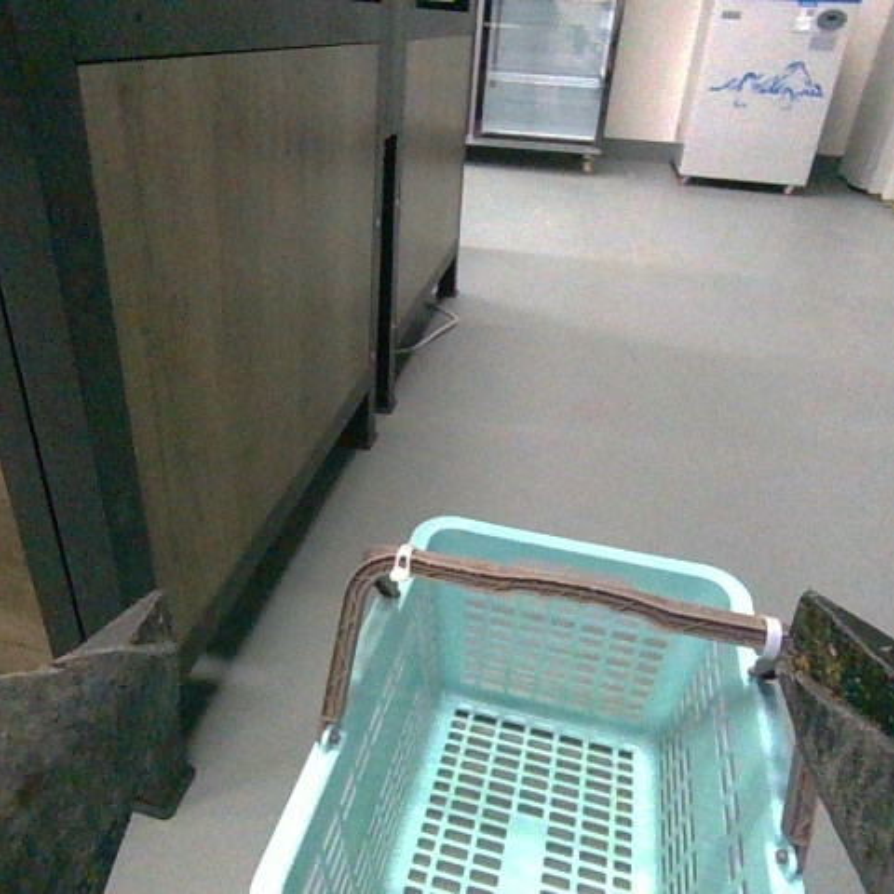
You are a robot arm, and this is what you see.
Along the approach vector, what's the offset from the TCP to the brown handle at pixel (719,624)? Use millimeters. Around 230 millimeters to go.
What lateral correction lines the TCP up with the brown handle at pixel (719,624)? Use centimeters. Around 16.1 centimeters to the right.
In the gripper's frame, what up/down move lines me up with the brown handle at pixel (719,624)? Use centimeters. Move 21.6 centimeters down.
